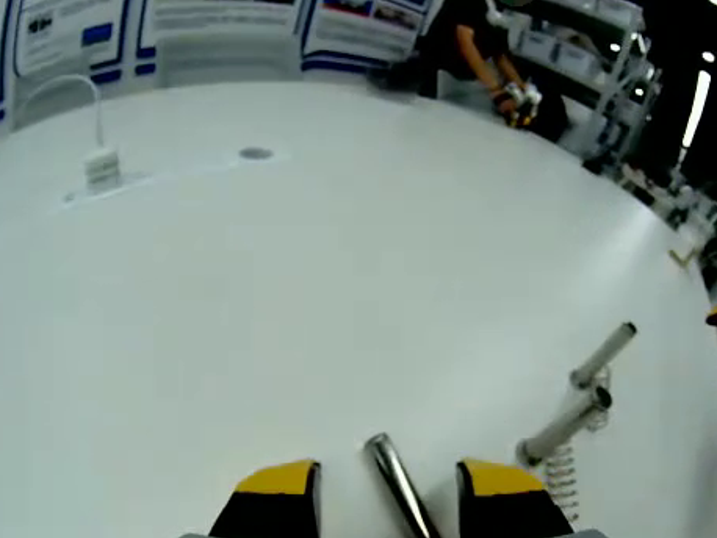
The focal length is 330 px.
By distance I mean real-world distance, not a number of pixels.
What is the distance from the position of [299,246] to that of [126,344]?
5.20 inches

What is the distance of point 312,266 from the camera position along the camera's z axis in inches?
8.50

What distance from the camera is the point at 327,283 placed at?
0.21 meters

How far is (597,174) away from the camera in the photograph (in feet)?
3.61

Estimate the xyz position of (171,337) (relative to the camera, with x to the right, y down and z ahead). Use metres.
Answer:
(-0.098, 0.032, 0.150)

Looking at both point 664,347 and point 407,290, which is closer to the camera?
point 407,290

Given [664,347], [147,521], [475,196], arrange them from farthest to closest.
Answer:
[475,196], [664,347], [147,521]

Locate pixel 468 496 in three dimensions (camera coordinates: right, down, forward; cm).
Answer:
(3.0, 6.3, 7.3)

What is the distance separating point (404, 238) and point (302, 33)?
210.6 centimetres

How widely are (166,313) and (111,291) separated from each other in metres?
0.05

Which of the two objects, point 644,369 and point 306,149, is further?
point 306,149

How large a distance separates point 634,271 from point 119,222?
62.6cm

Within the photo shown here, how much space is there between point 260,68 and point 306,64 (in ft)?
4.40

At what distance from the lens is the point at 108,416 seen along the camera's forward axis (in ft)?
0.35

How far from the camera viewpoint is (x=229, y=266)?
20.0 cm

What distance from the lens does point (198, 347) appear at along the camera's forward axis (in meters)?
0.15

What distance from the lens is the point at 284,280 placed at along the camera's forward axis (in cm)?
20.0

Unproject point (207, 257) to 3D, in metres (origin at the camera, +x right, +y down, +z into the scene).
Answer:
(-0.099, -0.010, 0.202)

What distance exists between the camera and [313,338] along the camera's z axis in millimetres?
170

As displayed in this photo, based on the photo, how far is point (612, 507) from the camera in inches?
4.22

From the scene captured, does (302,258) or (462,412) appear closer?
(462,412)

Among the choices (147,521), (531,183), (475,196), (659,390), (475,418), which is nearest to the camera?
(147,521)

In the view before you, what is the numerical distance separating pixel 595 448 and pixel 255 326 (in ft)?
0.70
